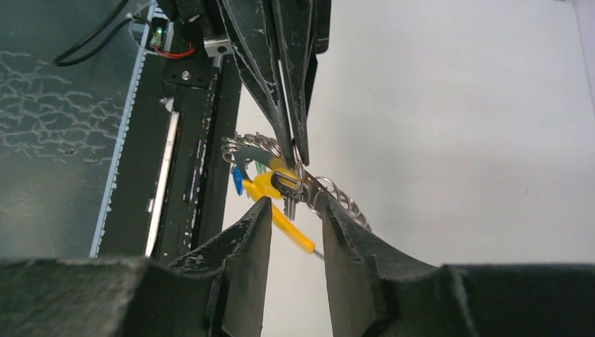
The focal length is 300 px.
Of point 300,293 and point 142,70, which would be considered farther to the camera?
point 142,70

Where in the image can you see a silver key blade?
(290,208)

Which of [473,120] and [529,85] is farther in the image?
[529,85]

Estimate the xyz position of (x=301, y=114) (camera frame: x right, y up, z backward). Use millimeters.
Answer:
(1, 27, -152)

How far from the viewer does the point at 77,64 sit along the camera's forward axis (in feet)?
1.510

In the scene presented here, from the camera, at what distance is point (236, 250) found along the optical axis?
0.272 feet

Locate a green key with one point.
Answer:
(261, 167)

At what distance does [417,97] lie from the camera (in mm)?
549

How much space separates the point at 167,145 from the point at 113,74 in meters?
0.144

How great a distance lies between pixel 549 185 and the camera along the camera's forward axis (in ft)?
1.797

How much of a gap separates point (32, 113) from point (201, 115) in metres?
0.237

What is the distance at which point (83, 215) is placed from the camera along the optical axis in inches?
16.24

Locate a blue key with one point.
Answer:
(237, 181)

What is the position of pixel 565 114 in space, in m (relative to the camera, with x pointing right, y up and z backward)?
(0.528, 0.107, -0.594)

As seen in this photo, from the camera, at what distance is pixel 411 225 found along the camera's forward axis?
488 mm

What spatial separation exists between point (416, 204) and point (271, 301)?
0.276m

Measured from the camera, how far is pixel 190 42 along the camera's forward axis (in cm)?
48.3

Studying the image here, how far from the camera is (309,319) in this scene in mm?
430

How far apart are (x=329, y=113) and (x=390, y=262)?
45.7cm
